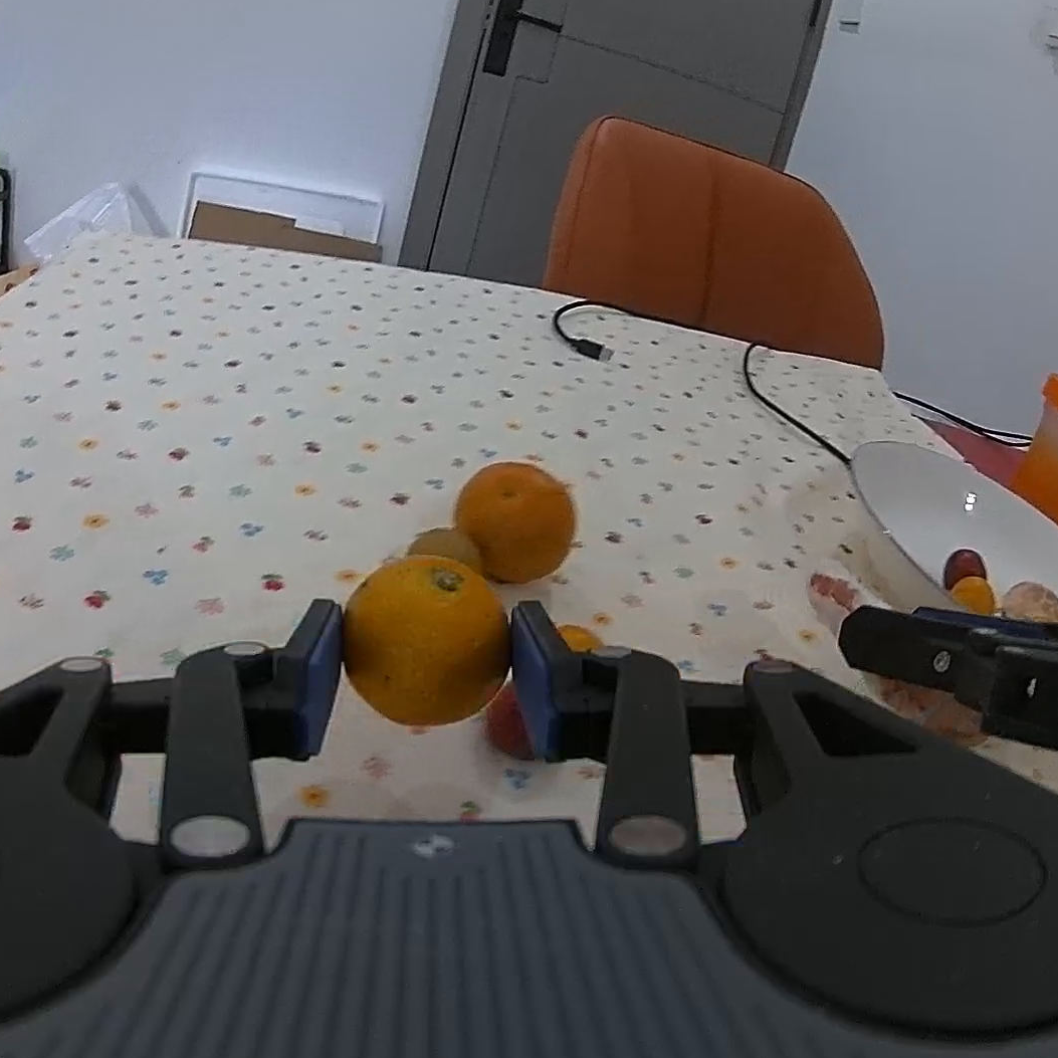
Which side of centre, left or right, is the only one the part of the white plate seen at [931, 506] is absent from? Left.
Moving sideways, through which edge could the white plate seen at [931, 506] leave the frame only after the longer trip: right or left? Left.
